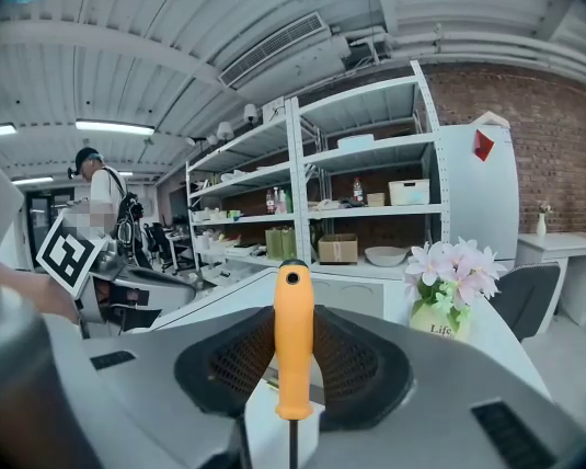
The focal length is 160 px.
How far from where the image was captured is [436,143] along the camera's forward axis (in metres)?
0.698

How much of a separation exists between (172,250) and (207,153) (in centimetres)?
214.3

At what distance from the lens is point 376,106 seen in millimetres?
1065

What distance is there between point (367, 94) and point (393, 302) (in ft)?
4.318

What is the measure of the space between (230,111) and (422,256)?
3357mm

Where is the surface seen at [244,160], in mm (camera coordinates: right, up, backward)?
(-699, 1067, -2222)

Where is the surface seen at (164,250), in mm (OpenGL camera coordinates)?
(-2877, -378, -3193)

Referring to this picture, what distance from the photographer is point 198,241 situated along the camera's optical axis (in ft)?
7.391

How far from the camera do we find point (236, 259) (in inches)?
71.02

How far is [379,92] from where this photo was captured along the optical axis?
2.849 ft

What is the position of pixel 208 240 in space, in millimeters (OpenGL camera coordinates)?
(-1199, -92, -2216)

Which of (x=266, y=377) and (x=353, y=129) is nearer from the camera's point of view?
(x=266, y=377)

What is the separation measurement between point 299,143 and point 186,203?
8.186 feet

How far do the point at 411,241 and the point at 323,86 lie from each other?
1951 mm

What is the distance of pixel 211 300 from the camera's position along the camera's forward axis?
48.8 cm

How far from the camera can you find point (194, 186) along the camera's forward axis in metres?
2.394

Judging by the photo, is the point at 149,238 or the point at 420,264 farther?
the point at 149,238

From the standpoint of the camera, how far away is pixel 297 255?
4.431 feet

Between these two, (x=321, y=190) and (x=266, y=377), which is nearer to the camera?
(x=266, y=377)

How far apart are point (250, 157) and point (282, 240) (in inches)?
54.56

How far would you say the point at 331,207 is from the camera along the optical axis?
47.08 inches

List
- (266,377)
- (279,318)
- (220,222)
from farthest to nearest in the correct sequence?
1. (220,222)
2. (266,377)
3. (279,318)

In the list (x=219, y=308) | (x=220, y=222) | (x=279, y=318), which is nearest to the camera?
(x=279, y=318)
